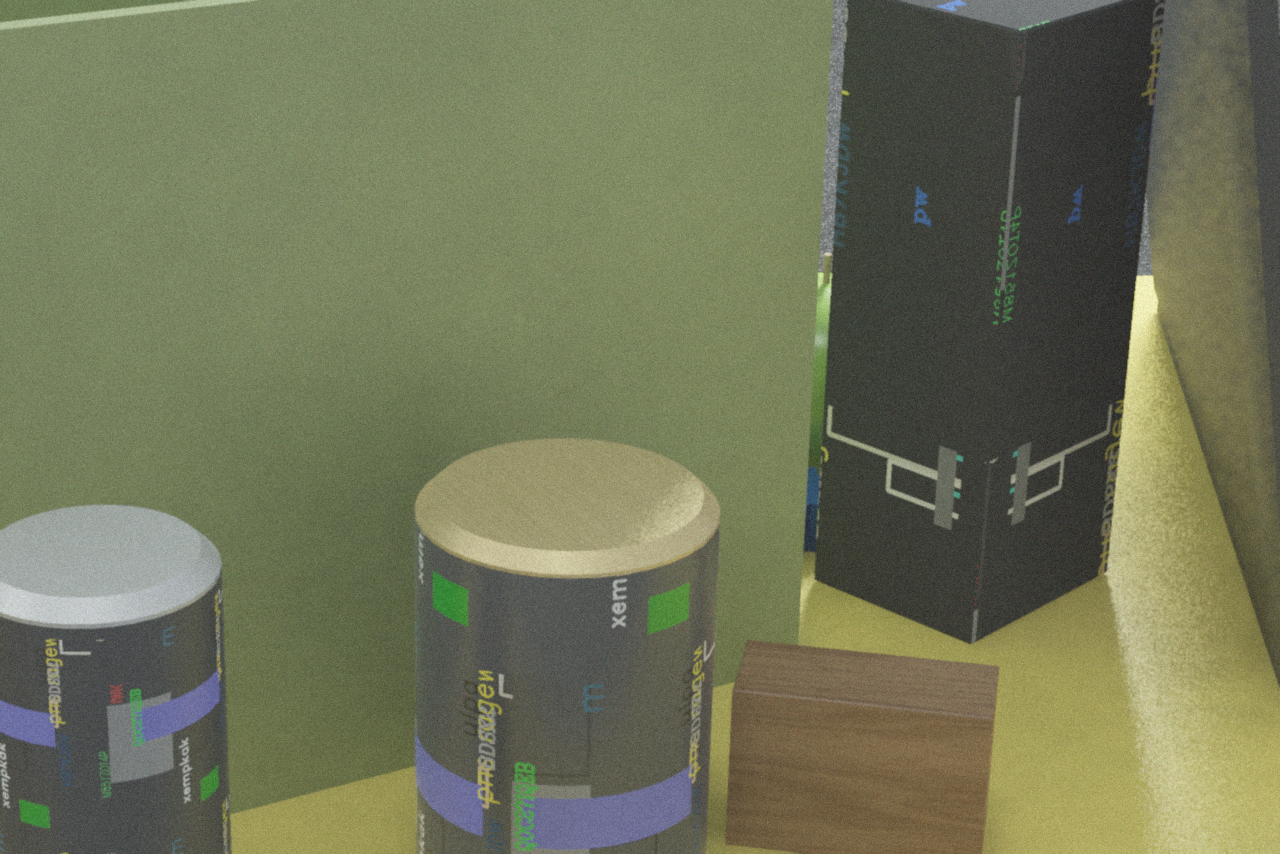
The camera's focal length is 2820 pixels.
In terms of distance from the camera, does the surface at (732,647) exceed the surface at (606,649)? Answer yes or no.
Yes.

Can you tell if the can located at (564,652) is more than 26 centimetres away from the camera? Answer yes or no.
Yes.

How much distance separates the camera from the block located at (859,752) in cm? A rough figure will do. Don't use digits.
Seventy-three centimetres.

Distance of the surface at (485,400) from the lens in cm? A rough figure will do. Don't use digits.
Seventy-five centimetres.

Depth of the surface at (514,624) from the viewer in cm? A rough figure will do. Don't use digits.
Sixty-six centimetres.

